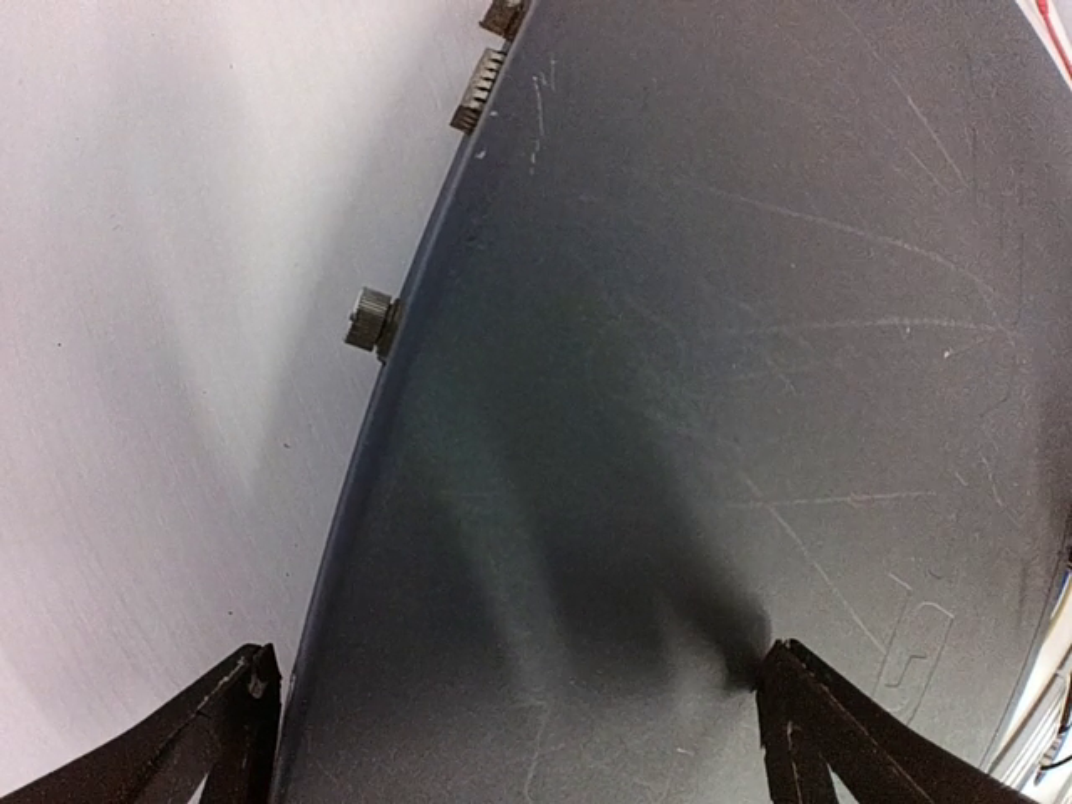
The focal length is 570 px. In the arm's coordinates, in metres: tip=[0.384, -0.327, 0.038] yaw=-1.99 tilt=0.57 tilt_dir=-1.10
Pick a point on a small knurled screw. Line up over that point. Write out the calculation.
Small knurled screw: at (369, 319)
Going straight down, the gripper lands at: (517, 688)
Offset right in the picture: about -0.023 m
Offset up in the picture: about 0.064 m
Picture right, in the arm's axes = (cos(yaw), sin(yaw)) = (cos(-1.99), sin(-1.99)) = (-0.407, -0.913)
Picture up, in the arm's axes = (-sin(yaw), cos(yaw)) = (0.913, -0.407)
Move = offset right * picture right + offset up * picture up = -0.023 * (-0.407, -0.913) + 0.064 * (0.913, -0.407) = (0.068, -0.005) m
New position = tip + move = (0.384, -0.327) + (0.068, -0.005) = (0.452, -0.332) m
Distance to move = sqrt(0.068^2 + (-0.005)^2) = 0.068 m
Lined up to begin with (within 0.02 m)? 0.068 >= 0.02, so no
